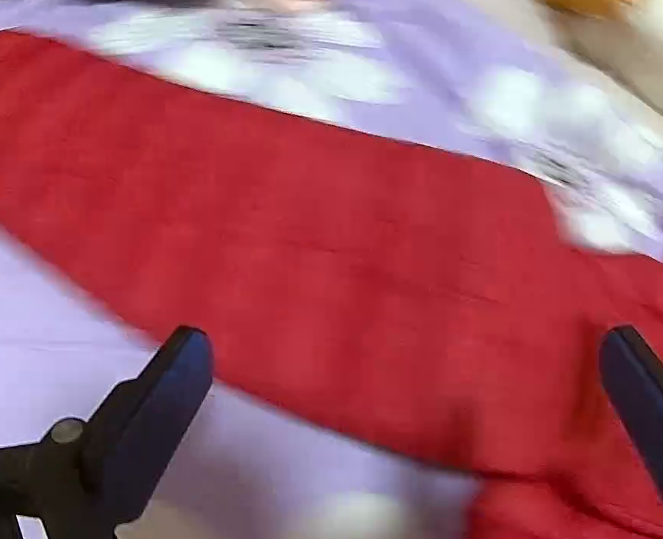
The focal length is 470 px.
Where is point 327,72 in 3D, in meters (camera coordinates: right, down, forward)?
(-0.006, -0.147, 0.335)

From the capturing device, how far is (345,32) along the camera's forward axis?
0.384m

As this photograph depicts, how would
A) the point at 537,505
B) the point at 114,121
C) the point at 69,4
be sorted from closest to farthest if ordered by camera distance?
the point at 537,505, the point at 114,121, the point at 69,4

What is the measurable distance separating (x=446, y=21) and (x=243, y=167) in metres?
0.291

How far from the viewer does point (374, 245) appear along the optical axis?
0.210 m

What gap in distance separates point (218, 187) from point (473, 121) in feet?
0.773

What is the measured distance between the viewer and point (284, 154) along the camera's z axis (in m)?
0.229

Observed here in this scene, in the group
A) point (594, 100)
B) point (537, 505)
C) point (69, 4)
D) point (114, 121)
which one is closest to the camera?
point (537, 505)

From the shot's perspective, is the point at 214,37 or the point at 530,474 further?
the point at 214,37

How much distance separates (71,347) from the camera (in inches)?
6.65

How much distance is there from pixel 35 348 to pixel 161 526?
82 mm

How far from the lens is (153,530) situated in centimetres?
14.4

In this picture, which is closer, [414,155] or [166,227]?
[166,227]

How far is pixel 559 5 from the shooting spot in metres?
0.497

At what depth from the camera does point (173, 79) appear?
27.0 cm

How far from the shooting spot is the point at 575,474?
0.549ft

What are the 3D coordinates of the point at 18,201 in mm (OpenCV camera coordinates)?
(-150, -24, 186)

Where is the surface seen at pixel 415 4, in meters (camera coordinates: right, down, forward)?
(0.074, -0.251, 0.395)

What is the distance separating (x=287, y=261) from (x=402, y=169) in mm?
80

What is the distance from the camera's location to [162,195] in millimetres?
204

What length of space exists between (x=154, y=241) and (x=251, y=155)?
65 mm

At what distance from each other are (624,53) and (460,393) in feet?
1.565

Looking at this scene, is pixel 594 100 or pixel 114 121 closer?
pixel 114 121
